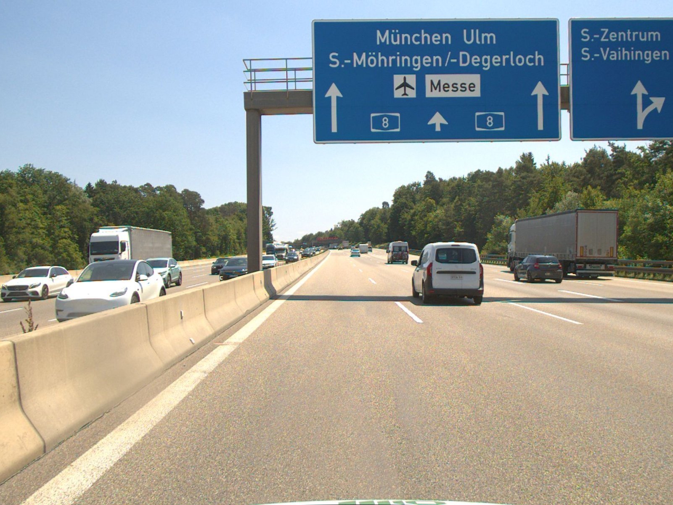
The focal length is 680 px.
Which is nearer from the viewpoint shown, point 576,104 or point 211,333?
point 211,333

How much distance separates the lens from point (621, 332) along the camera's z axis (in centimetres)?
1287

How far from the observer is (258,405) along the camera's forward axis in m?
6.75

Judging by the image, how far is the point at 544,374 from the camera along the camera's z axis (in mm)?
8448

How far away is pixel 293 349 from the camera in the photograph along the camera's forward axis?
10605 mm

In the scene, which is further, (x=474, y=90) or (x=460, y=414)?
(x=474, y=90)

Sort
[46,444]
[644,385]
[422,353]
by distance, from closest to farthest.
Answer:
[46,444], [644,385], [422,353]

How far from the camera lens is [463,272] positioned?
739 inches

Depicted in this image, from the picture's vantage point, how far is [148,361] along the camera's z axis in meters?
8.01

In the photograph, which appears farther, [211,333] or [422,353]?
[211,333]

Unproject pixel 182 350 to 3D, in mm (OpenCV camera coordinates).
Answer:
(-2118, 1282, 9406)

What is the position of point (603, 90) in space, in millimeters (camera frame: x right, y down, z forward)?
(9735, -5621, 24459)

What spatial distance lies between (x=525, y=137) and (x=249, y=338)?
16.2m

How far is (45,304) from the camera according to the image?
88.6 ft

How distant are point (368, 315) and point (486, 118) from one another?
11.5m

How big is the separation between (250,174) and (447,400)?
736 inches

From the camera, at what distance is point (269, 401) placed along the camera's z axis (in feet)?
22.6

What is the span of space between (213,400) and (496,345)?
5.61 metres

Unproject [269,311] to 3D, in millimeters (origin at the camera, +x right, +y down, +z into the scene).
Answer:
(-1637, 1387, 16760)

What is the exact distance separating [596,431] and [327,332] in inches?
290

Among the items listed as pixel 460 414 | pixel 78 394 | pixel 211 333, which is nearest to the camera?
pixel 78 394

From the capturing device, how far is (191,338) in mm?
10279

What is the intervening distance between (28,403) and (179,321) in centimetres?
490
